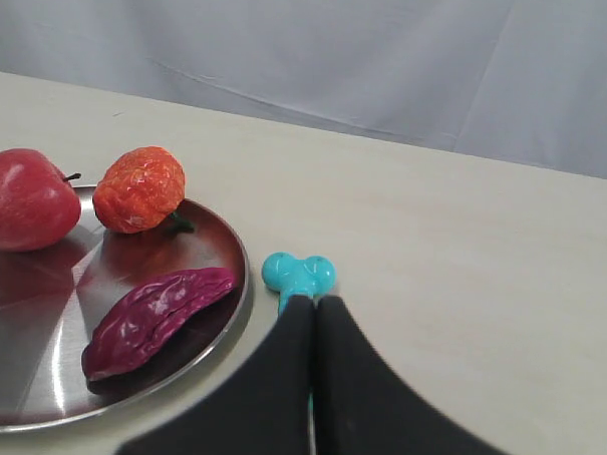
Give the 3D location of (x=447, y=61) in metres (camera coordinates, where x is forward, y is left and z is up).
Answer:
(0.897, -0.264, 0.304)

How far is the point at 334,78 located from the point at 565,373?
714 mm

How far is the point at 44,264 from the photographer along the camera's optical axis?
0.40 metres

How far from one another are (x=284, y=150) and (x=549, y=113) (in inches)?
22.78

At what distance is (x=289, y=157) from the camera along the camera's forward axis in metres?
0.60

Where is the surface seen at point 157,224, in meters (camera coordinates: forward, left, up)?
(0.433, 0.128, 0.002)

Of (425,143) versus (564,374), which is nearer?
(564,374)

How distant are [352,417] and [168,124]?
63.1 cm

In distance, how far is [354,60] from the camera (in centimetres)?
92.1

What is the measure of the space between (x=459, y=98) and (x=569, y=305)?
1.958 feet

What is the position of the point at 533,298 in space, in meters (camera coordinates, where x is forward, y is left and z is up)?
(0.429, -0.197, -0.060)

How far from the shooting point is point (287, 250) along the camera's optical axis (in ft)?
1.47

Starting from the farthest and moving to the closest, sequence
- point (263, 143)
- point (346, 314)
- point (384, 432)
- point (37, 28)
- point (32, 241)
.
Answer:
1. point (37, 28)
2. point (263, 143)
3. point (32, 241)
4. point (346, 314)
5. point (384, 432)

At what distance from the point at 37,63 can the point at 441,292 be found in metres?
0.93

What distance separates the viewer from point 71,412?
287mm

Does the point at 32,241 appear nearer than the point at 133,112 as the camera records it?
Yes

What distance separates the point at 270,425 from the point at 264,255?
376 mm

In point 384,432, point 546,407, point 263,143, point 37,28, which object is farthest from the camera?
point 37,28

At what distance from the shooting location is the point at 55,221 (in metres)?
0.39

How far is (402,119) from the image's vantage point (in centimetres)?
97.4

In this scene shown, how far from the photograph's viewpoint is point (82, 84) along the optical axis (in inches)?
39.03

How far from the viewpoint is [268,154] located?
604mm

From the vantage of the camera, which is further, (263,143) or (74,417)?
(263,143)
